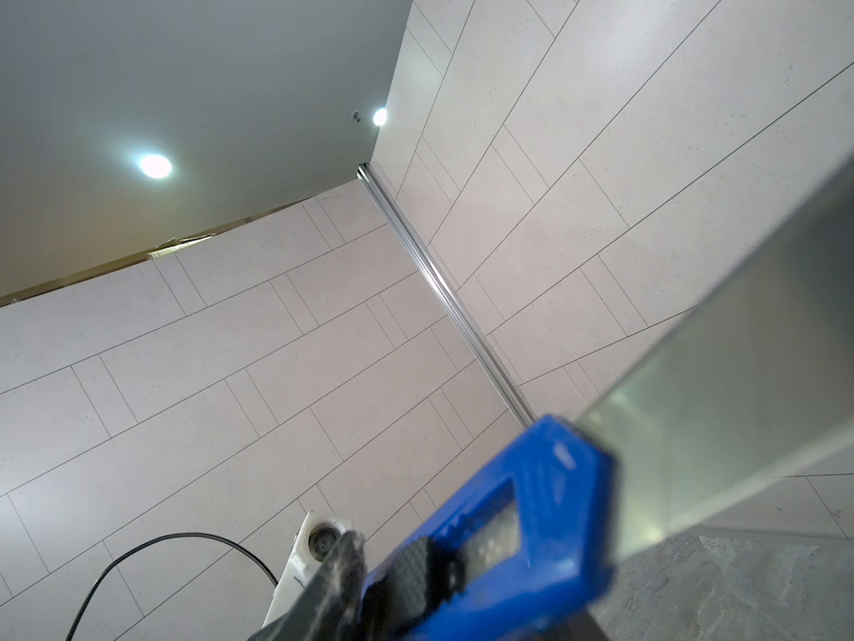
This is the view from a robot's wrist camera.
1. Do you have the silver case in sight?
no
2. whats the distance to the knife at <524, 516> from the gripper fingers
5.2 cm
